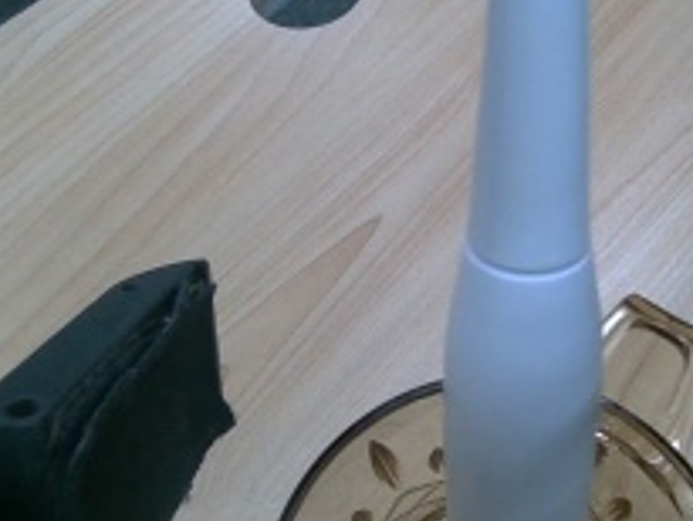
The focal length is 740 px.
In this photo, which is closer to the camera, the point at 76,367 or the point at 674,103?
the point at 76,367

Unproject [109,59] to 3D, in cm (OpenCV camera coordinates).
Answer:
(-9.4, -8.1, 31.0)

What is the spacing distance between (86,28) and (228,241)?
126 millimetres

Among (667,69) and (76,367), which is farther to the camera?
(667,69)

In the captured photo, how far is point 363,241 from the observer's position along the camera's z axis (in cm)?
25.4

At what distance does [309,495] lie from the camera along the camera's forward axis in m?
0.123

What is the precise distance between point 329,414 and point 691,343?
0.119 meters

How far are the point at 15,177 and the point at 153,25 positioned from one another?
8.3 cm

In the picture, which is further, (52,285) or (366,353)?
(52,285)

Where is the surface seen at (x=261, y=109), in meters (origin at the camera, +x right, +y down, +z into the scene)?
(-0.031, -0.058, 0.287)

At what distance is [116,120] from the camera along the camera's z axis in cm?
29.5

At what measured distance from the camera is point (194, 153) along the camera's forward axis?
28.2cm

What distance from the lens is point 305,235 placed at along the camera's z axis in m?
0.259

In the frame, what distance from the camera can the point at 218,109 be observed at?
0.290 m

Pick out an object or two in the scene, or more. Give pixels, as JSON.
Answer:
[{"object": "white toothbrush", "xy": [532, 187]}]

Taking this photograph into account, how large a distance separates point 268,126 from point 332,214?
0.047 meters

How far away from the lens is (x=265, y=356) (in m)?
0.241

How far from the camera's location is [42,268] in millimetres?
269
